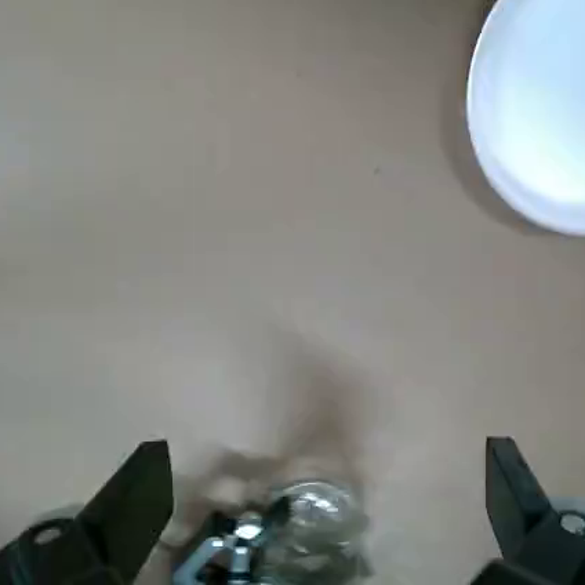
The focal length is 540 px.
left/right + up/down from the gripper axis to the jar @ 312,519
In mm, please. Go 35 millimetres to the left and 203 millimetres down.
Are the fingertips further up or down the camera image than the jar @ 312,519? The fingertips are further up in the camera image.
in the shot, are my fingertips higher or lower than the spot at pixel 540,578 The fingertips are higher in the shot.
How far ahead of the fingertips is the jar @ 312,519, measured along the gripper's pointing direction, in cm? 27.5 centimetres in the pointing direction.
